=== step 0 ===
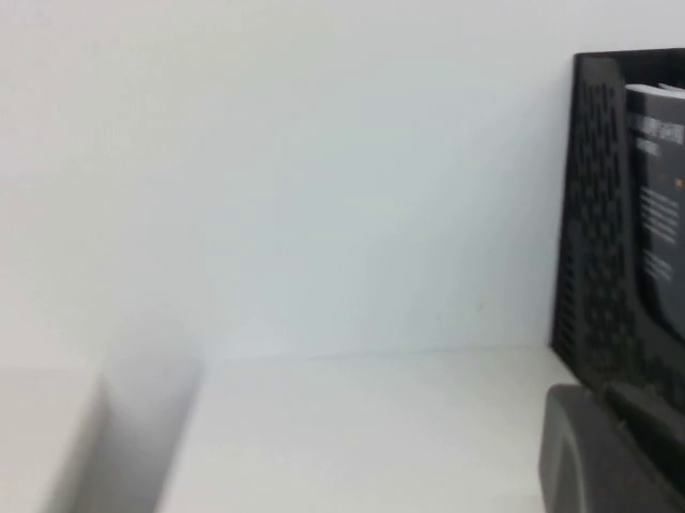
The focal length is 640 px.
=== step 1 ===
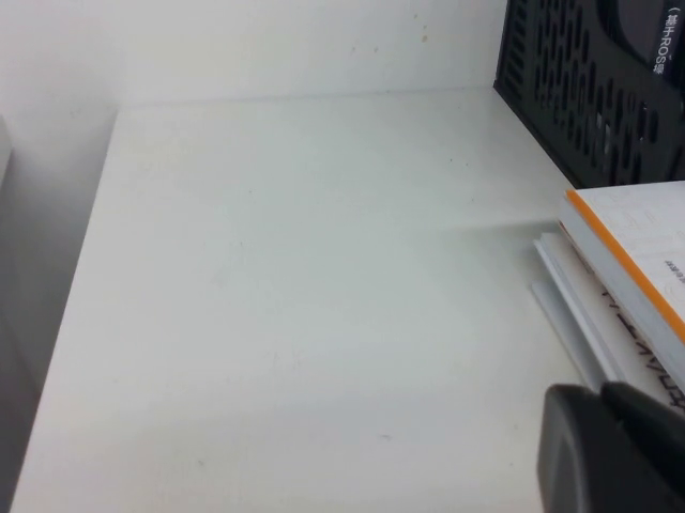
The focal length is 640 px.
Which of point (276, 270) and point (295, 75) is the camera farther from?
point (295, 75)

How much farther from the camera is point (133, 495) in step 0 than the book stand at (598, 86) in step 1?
24.6 cm

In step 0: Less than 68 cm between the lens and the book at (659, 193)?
yes

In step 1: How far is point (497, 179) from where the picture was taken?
about 49.3 cm

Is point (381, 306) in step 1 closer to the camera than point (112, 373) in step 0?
yes

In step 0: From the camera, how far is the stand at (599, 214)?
about 52.6 cm

